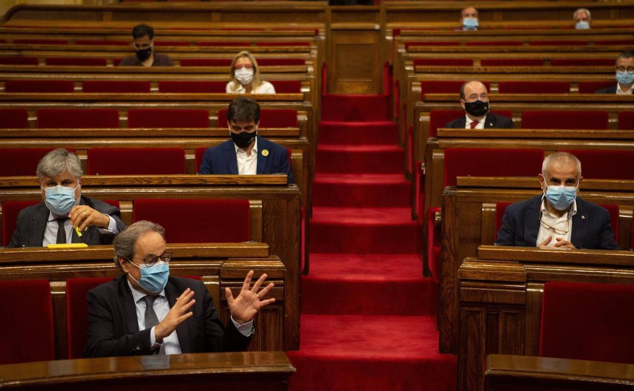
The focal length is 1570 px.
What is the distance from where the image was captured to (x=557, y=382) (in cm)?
175

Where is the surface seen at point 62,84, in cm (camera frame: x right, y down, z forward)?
(-92, -40, 568)

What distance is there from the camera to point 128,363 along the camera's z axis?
1810 millimetres

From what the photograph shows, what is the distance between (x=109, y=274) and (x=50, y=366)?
0.77m

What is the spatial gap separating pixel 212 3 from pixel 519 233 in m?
6.01

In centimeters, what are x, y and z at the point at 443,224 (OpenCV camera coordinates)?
(28, 6, 350)

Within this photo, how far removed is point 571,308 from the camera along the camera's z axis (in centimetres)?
242

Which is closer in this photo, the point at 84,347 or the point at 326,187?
the point at 84,347

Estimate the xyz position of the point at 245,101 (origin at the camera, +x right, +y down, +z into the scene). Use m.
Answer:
(-0.18, -0.24, 4.02)

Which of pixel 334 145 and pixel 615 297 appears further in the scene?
pixel 334 145

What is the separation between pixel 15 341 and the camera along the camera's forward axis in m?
2.41

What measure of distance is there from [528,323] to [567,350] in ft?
0.30

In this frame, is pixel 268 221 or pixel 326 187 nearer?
pixel 268 221

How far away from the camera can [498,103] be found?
493cm

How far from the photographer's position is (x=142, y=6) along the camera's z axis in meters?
8.76

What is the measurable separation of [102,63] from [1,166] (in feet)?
8.43

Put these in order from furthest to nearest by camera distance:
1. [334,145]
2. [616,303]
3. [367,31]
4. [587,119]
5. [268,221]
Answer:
[367,31] → [334,145] → [587,119] → [268,221] → [616,303]

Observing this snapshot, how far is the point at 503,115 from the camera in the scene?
4848 mm

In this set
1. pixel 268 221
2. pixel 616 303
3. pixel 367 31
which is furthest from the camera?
pixel 367 31

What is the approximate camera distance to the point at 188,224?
3.34m

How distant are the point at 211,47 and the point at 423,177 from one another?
2531 mm

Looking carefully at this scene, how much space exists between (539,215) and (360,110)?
3.82 meters

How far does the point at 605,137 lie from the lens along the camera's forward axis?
4176 mm
